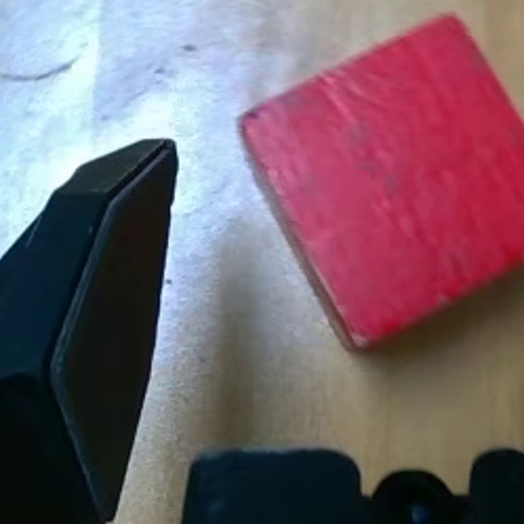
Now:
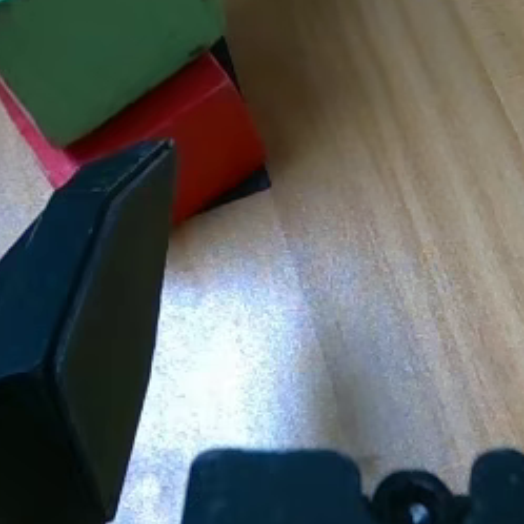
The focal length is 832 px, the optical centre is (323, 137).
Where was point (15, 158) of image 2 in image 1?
out of view
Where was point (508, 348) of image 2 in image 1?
out of view
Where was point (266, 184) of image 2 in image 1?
out of view
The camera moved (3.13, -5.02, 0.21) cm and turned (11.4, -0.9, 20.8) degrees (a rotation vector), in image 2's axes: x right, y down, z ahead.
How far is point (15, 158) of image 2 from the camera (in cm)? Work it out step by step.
Same point in image 1: out of view, so can't triangulate
Depth by eye ~ 20.1 cm
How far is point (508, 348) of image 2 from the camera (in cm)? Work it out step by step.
Same point in image 1: out of view, so can't triangulate
Depth by eye ~ 16.9 cm
